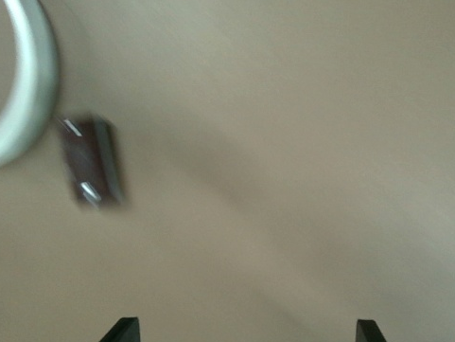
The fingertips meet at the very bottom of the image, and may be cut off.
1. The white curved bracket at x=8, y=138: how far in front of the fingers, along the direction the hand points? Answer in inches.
4in
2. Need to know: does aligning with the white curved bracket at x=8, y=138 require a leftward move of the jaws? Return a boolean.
true
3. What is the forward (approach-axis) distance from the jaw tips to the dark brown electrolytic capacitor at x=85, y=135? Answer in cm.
10cm
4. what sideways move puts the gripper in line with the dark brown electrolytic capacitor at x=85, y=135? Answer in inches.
5in to the left
